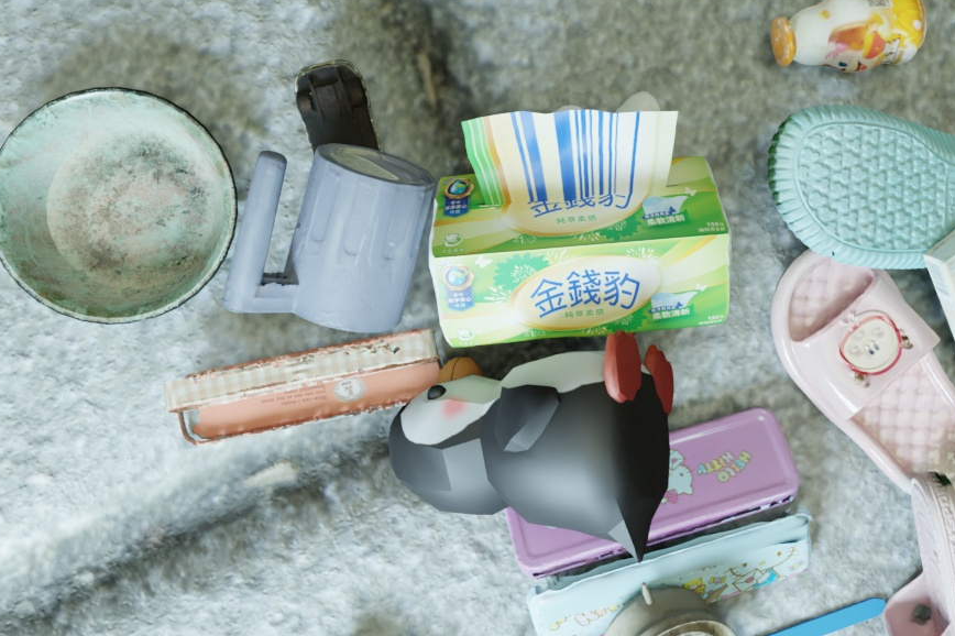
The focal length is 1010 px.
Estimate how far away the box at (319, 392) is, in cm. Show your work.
Edges: (168, 411), (438, 358)
True span ≈ 19.0 cm
Span in the image = √((438 − 168)² + (411 − 358)²) = 275 px
Distance from the camera = focal length × true span ÷ span in the image = 1010 × 19.0 ÷ 275 = 69.8 cm
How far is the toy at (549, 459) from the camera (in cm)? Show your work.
Edges: (389, 445), (669, 445)
True span ≈ 18.5 cm
Span in the image = 669 − 389 = 280 px
Distance from the camera = focal length × true span ÷ span in the image = 1010 × 18.5 ÷ 280 = 66.7 cm
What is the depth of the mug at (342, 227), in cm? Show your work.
Edges: (356, 145), (320, 325)
True span ≈ 12.0 cm
Span in the image = √((356 − 320)² + (325 − 145)²) = 184 px
Distance from the camera = focal length × true span ÷ span in the image = 1010 × 12.0 ÷ 184 = 65.9 cm
